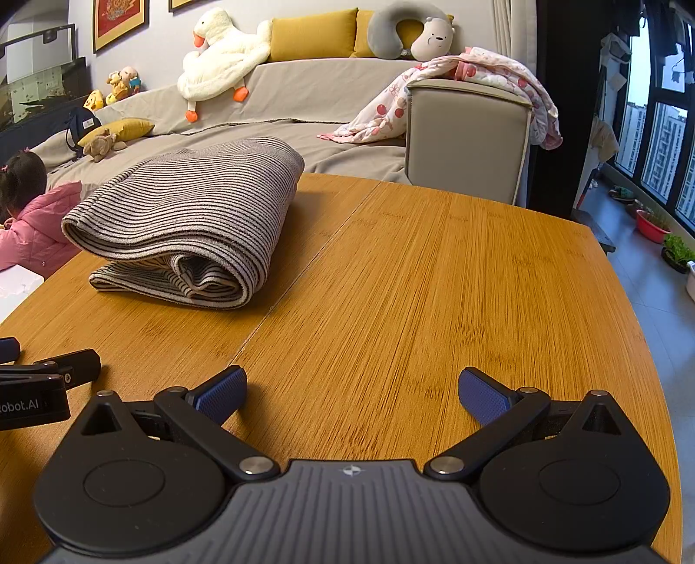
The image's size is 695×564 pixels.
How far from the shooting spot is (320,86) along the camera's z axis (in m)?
1.084

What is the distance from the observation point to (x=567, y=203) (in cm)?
100.7

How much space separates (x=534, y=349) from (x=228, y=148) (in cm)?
30.4

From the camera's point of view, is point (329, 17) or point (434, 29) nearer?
point (434, 29)

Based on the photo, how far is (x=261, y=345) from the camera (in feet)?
0.574

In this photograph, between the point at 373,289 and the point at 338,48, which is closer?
the point at 373,289

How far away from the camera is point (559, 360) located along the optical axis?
0.164 m

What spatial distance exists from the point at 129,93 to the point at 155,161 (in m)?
2.069

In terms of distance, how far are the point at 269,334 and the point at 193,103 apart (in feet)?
5.082

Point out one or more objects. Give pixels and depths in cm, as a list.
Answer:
- floral blanket [499,68]: 53.5 cm

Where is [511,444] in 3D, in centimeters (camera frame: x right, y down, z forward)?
(3.8, 3.6, 6.4)

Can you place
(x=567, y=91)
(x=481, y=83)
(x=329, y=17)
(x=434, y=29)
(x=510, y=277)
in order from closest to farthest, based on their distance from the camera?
1. (x=510, y=277)
2. (x=481, y=83)
3. (x=567, y=91)
4. (x=434, y=29)
5. (x=329, y=17)

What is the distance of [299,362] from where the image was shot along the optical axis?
166mm

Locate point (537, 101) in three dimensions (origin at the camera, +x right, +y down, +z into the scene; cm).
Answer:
(43.3, -44.9, 56.1)

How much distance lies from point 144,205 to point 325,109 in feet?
3.724

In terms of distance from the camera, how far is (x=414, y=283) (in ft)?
0.723

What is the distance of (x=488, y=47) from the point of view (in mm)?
941

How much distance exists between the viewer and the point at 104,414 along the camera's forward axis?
67 millimetres
